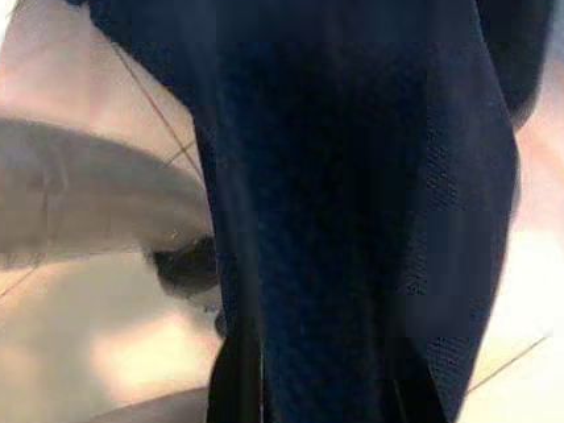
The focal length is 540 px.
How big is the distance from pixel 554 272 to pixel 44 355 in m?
0.793

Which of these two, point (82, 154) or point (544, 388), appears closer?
point (82, 154)

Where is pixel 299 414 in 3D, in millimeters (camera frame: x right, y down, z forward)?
(2, 24, 65)

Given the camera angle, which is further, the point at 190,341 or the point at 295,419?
the point at 190,341

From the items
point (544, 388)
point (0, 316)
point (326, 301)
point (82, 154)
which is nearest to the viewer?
point (326, 301)

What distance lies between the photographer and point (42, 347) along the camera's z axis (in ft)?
2.970

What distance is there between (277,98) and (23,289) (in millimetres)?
1014

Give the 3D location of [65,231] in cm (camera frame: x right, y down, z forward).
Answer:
(-14.3, 1.3, 34.8)

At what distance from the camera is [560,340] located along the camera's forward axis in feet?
2.203

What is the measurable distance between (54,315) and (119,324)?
0.138m

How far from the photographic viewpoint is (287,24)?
6.0 cm

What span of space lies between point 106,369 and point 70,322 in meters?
0.109

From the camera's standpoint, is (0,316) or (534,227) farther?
(0,316)

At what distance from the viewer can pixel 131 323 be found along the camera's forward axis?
0.852 m

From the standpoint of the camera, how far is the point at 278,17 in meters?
0.060

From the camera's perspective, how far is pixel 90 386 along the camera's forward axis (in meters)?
0.856

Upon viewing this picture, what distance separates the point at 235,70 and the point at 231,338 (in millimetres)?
47

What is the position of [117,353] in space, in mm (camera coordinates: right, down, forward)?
(-261, 226, 849)

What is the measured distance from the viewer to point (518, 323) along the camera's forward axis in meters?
0.689

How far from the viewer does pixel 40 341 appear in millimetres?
910

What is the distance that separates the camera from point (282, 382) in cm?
6.6

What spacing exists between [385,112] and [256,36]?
24 millimetres

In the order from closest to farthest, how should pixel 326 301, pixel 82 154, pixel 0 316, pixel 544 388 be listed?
pixel 326 301, pixel 82 154, pixel 544 388, pixel 0 316
